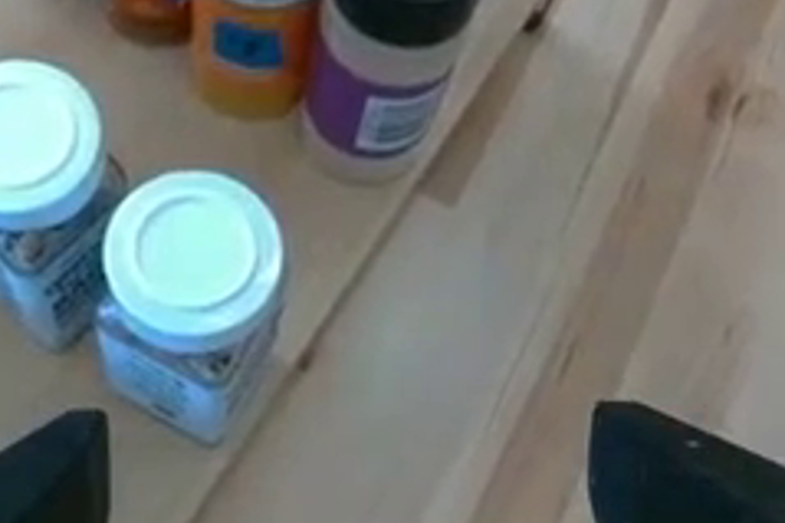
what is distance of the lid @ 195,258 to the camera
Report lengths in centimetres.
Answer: Estimated at 26.5 cm.
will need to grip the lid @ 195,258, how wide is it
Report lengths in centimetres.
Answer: roughly 4.4 cm
